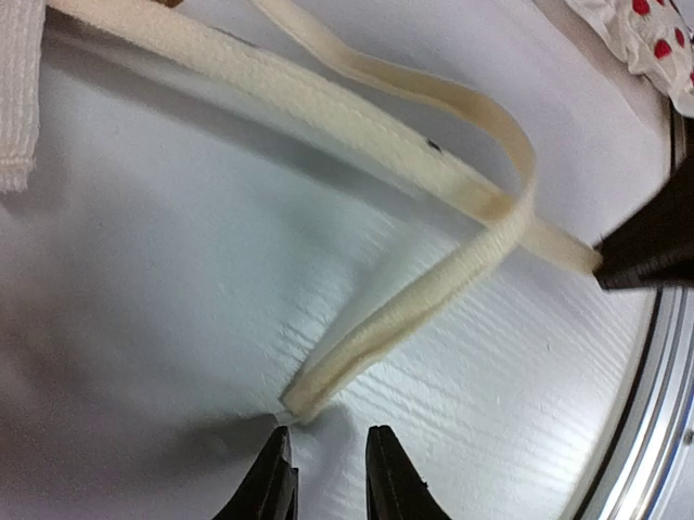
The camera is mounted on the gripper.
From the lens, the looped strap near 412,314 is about 10.8 cm away.
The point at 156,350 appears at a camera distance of 9.4 cm.
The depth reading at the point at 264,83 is 9.7 cm.
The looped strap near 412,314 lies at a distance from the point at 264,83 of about 8.1 cm.
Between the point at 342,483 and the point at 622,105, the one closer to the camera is the point at 342,483.
